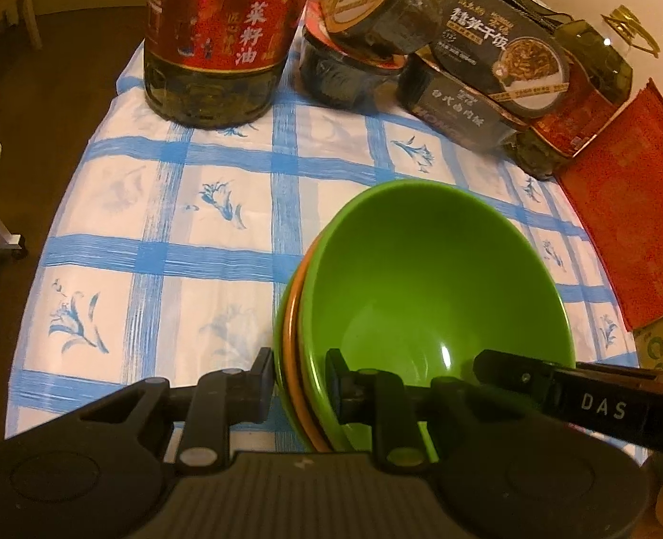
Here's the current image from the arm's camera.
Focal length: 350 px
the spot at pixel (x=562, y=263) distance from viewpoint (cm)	44.0
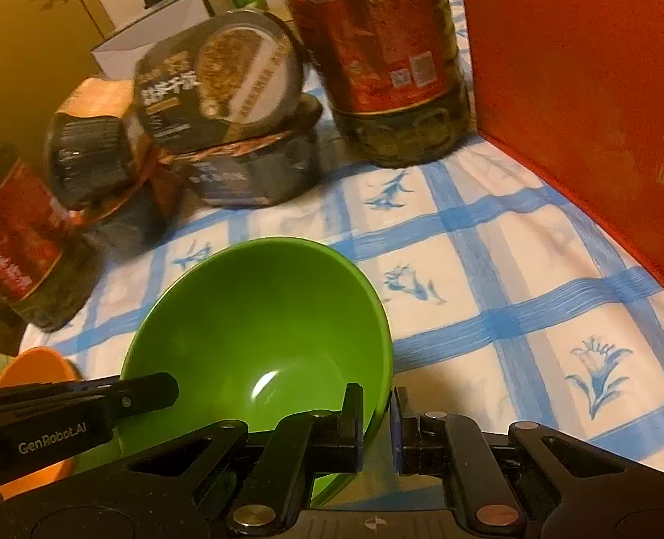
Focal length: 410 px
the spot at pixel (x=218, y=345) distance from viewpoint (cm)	21.4
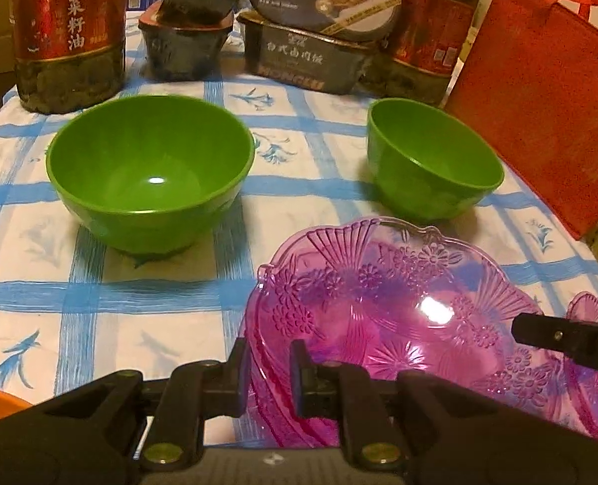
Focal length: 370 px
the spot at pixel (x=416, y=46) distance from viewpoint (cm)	48.3
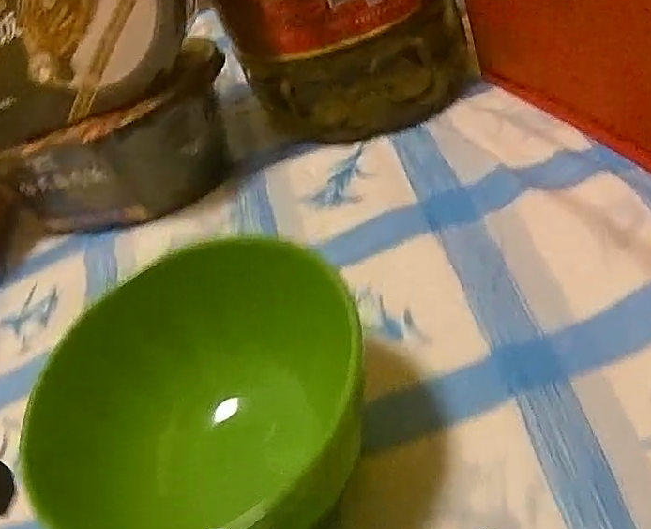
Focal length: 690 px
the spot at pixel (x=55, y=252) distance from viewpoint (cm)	49.2
